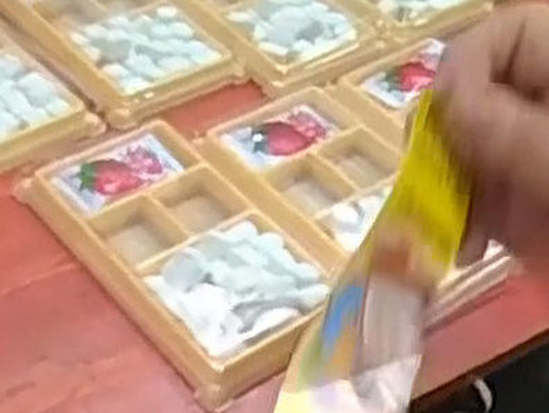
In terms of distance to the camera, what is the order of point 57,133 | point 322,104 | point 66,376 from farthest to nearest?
point 322,104 → point 57,133 → point 66,376

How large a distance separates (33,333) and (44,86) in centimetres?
13.5

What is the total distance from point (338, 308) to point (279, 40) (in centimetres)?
25.4

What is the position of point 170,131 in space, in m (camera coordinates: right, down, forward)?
(-0.047, -0.034, 0.443)

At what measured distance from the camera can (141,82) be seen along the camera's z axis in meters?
0.466

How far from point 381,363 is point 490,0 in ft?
1.095

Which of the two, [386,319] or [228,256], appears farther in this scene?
[228,256]

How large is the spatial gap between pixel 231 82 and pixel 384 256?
9.03 inches

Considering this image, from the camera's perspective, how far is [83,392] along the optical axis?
345 mm

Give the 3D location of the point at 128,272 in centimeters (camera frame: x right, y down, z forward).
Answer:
(-5.6, 2.5, 37.5)

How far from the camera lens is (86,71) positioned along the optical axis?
46.1 centimetres

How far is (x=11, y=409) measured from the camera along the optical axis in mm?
339

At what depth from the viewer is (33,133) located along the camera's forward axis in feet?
1.397

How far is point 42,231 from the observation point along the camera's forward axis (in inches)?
15.82

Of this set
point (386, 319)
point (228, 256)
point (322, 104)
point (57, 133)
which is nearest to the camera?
point (386, 319)

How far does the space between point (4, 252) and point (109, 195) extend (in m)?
0.050

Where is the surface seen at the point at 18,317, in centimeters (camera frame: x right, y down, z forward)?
(-9.8, 4.2, 36.7)

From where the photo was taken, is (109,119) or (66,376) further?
(109,119)

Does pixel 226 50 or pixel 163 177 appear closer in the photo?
pixel 163 177

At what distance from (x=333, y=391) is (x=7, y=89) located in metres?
0.244

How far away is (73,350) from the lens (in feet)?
1.184

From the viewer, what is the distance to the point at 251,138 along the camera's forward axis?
44.9 cm

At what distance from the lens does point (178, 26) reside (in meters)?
0.496
